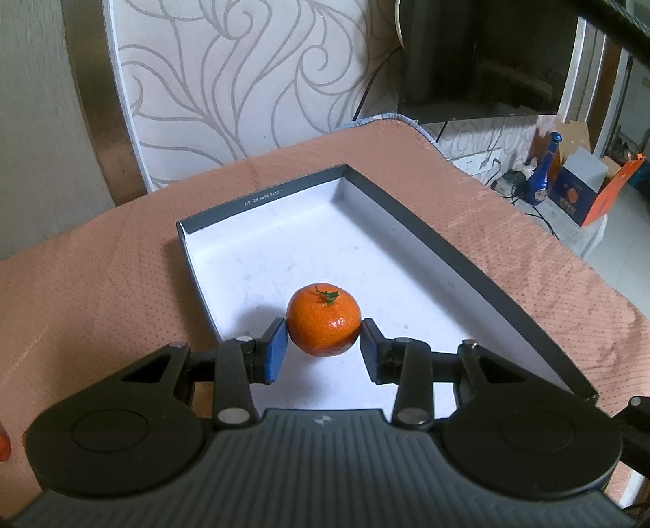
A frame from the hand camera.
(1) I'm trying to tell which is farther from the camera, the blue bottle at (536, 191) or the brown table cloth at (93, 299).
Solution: The blue bottle lies farther out.
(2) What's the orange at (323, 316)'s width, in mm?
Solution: About 37 millimeters.
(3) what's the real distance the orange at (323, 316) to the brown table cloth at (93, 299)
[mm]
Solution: Roughly 227 millimeters in a straight line.
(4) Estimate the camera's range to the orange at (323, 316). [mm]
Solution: Somewhere near 146 millimeters.
